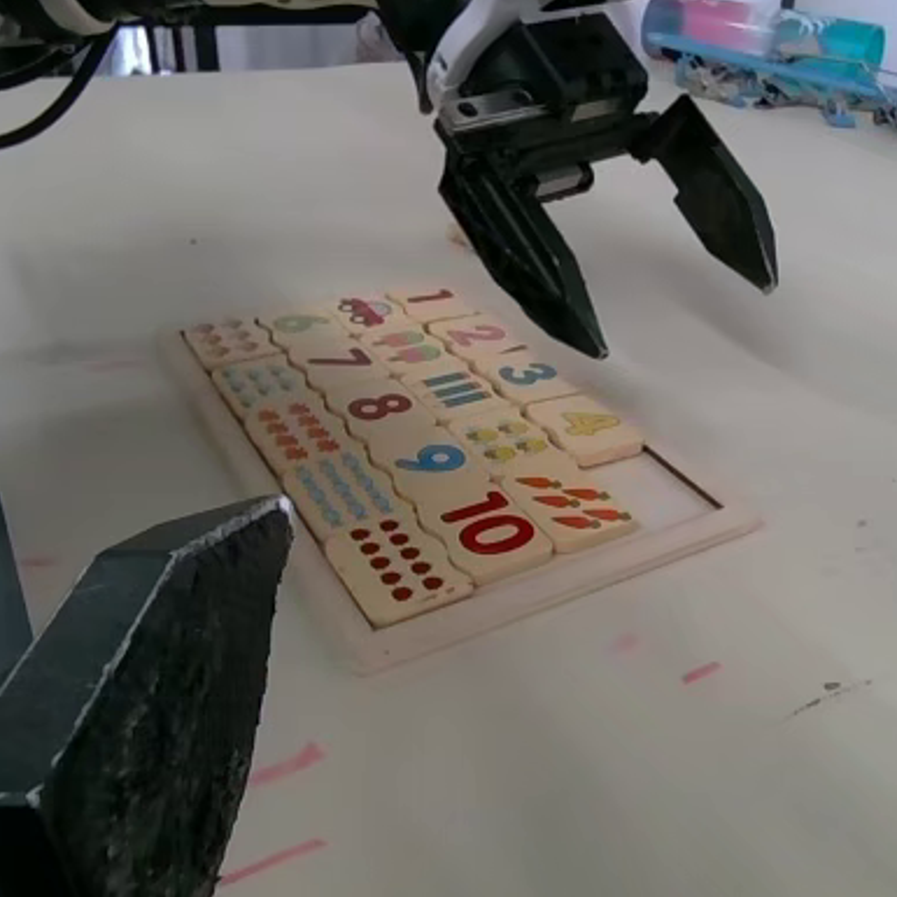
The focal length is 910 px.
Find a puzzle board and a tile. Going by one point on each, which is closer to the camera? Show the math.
Puzzle board: at (469, 495), depth ≈ 26.6 cm
Tile: at (392, 567), depth ≈ 23.7 cm
Compare the depths: 23.7 < 26.6
Closer to the camera: tile
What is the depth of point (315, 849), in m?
0.174
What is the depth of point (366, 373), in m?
0.324
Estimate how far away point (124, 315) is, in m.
0.364
